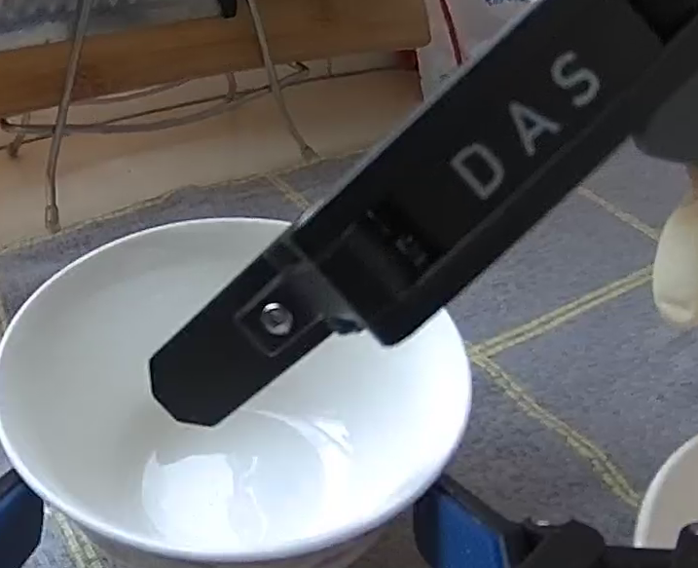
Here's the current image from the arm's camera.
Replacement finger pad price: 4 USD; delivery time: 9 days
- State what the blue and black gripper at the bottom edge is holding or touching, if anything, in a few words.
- A white bowl
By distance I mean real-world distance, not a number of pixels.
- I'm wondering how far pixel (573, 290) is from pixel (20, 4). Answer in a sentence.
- The 3D distance between pixel (20, 4) and pixel (573, 290) comes to 271mm.
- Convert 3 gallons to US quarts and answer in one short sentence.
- 3 US gallons is 12 US quarts.
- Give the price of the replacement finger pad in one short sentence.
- The replacement finger pad costs 4 USD.
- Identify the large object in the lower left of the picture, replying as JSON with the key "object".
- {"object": "white bowl"}
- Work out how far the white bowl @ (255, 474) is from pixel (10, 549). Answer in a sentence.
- Going straight from the white bowl @ (255, 474) to pixel (10, 549) covers 63mm.
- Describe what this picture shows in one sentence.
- A black device marked "DAS" reaches over a shiny white bowl on a grey cloth with yellow lines, with blue and black gripper fingers on either side of the bowl.
